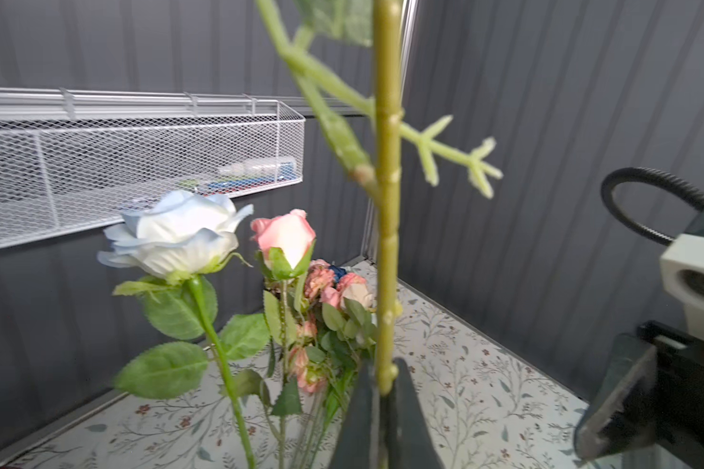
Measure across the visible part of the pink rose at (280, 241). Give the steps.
True span ≈ 4.9 cm
Opposite edges: (259, 247), (314, 233)
Apparent span = sqrt((314 - 259)^2 + (247 - 233)^2) = 57 px
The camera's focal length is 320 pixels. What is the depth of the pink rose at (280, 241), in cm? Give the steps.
Depth = focal length * true span / apparent span = 320 * 4.9 / 57 = 27.5 cm
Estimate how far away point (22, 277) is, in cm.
42.7
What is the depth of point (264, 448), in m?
0.509
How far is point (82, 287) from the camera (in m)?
0.483
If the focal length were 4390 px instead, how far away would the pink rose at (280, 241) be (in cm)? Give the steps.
Depth = focal length * true span / apparent span = 4390 * 4.9 / 57 = 377.4 cm
